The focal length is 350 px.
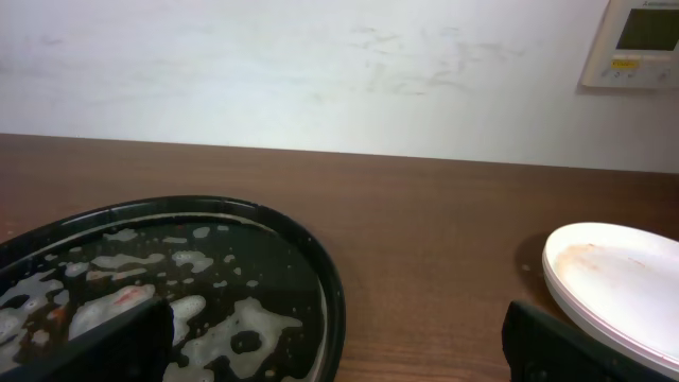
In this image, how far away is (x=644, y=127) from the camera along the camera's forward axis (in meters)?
0.564

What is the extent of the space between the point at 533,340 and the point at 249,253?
0.322 m

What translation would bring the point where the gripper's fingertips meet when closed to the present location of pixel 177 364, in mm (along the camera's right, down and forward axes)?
(-119, 97, 163)

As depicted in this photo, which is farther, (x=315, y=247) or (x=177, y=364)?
(x=315, y=247)

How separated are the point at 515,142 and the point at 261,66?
451mm

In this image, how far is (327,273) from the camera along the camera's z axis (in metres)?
0.323

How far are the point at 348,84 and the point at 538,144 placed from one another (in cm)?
34.5

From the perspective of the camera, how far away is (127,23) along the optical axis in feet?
1.803

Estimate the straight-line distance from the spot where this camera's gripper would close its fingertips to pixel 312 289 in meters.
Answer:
0.240

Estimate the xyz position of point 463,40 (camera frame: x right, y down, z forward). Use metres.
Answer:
(0.195, -0.230, 0.527)

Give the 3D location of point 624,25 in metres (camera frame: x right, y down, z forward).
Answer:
(0.416, -0.237, 0.493)

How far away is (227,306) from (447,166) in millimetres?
429

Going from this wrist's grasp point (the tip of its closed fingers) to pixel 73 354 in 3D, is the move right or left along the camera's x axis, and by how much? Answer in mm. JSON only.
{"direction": "left", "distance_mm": 48}

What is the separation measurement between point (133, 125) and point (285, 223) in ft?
1.408

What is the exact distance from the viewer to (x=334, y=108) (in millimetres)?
591

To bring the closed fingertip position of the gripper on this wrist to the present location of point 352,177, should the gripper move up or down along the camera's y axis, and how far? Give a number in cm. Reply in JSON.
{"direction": "up", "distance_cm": 5.4}

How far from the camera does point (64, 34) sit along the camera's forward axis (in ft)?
1.852

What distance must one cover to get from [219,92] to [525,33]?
499 mm

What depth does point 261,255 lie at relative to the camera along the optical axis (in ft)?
1.207

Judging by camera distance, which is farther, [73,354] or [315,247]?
[315,247]

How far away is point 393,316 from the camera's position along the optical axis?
1.007ft

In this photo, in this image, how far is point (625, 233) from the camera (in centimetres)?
38.2

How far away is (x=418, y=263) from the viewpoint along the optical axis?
37.0 cm

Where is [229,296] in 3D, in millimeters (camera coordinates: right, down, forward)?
(-98, 98, 317)

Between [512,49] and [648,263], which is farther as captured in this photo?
[512,49]

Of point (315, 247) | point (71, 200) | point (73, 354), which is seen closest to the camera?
point (73, 354)

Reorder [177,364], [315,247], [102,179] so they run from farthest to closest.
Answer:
[102,179]
[315,247]
[177,364]
